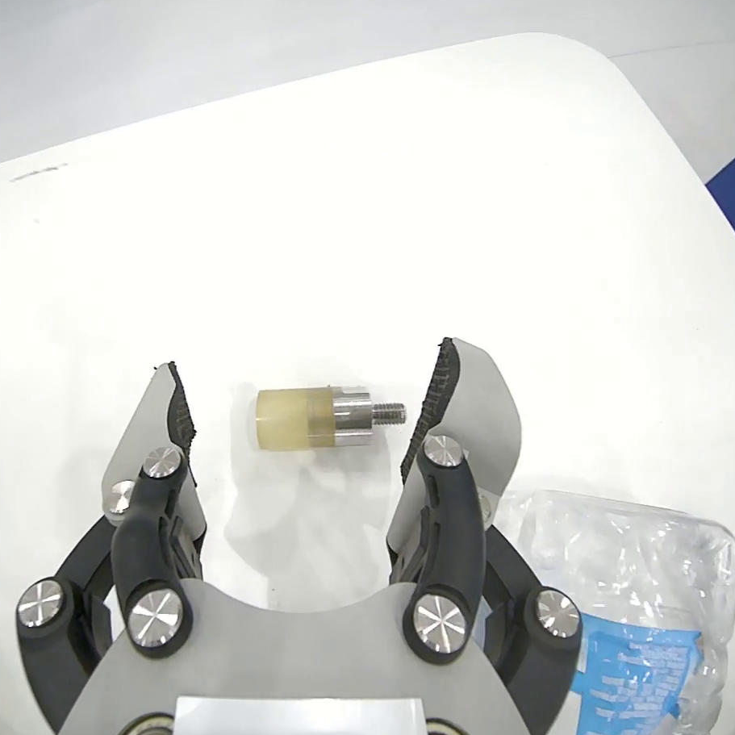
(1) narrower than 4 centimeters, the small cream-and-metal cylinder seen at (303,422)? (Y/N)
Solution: Y
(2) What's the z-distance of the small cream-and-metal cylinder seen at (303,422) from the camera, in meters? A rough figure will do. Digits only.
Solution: 0.15
